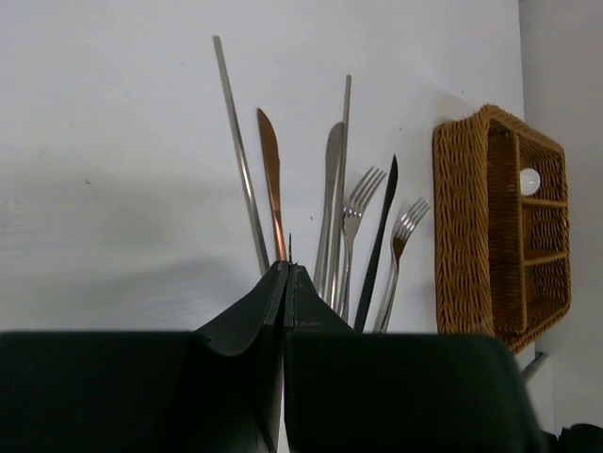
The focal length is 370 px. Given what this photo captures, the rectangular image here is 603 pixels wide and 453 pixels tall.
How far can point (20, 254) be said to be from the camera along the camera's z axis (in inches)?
6.37

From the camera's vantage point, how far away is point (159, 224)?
206 millimetres

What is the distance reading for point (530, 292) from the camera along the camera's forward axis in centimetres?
66.4

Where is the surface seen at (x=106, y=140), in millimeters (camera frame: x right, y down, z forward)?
(-100, -46, 188)

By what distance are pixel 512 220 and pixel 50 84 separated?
1.633 feet

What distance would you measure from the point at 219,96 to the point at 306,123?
0.259 feet

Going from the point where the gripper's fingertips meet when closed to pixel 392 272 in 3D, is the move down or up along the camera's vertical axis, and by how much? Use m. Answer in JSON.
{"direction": "down", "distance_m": 0.025}

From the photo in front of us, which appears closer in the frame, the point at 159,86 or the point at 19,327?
the point at 19,327

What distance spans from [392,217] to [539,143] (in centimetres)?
34.6

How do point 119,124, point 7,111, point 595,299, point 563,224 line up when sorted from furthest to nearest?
point 595,299, point 563,224, point 119,124, point 7,111

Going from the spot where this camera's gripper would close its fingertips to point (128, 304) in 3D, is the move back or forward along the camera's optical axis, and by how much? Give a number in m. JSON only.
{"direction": "forward", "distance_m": 0.044}

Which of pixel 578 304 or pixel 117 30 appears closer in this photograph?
pixel 117 30

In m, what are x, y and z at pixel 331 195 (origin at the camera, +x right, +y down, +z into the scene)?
(0.024, -0.028, 0.306)

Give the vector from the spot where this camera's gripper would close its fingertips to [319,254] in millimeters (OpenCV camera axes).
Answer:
(21, 3, 145)

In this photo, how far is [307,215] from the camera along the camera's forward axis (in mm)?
288

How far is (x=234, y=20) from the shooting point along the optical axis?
24.6cm

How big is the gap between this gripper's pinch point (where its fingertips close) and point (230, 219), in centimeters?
10.0

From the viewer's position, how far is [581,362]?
72.6cm

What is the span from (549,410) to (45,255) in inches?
36.21

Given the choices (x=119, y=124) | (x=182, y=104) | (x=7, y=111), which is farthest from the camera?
(x=182, y=104)

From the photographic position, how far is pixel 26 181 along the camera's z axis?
16.4cm

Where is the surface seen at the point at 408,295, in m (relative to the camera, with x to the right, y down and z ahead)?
(0.112, 0.069, 0.387)

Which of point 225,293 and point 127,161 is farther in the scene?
point 225,293

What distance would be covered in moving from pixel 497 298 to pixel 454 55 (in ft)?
1.087

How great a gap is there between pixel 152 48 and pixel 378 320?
28.0cm

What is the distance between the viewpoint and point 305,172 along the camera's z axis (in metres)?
0.288

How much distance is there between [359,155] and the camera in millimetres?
337
